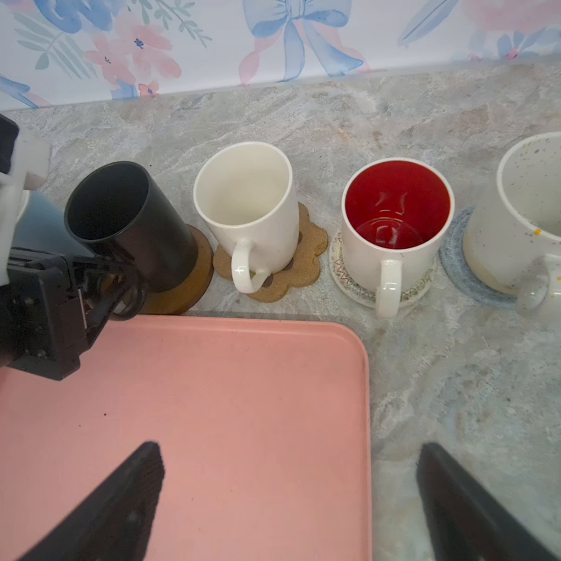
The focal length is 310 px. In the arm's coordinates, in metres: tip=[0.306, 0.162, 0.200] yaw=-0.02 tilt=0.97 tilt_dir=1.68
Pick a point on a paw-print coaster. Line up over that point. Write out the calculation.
Paw-print coaster: at (302, 257)
Where the gripper would land: (325, 460)
Gap right in the image ≈ -0.013 m
Gap up in the image ≈ 0.175 m
Image right, in the arm's axes = (cos(yaw), sin(yaw)) = (cos(-0.02), sin(-0.02)) = (1.000, -0.020)
Image up, in the arm's axes = (-sin(yaw), cos(yaw)) = (0.020, 1.000)
Move = gap right · image right + gap up · image up = -0.013 · (1.000, -0.020) + 0.175 · (0.020, 1.000) = (-0.009, 0.175) m
New position = tip + move = (0.306, 0.162) + (-0.009, 0.175) = (0.297, 0.337) m
Distance to move = √((-0.009)² + 0.175²) = 0.175 m
Lined up already (within 0.02 m)? 0.175 ≥ 0.02, so no
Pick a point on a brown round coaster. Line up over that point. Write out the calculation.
Brown round coaster: at (194, 271)
Where the gripper would land: (325, 460)
Gap right in the image ≈ -0.129 m
Gap up in the image ≈ 0.167 m
Image right, in the arm's axes = (cos(yaw), sin(yaw)) = (cos(-0.02), sin(-0.02)) = (1.000, -0.020)
Image up, in the arm's axes = (-sin(yaw), cos(yaw)) = (0.020, 1.000)
Move = gap right · image right + gap up · image up = -0.129 · (1.000, -0.020) + 0.167 · (0.020, 1.000) = (-0.126, 0.170) m
New position = tip + move = (0.306, 0.162) + (-0.126, 0.170) = (0.180, 0.332) m
Distance to move = √((-0.126)² + 0.170²) = 0.212 m
Lined up already (within 0.02 m)? 0.212 ≥ 0.02, so no
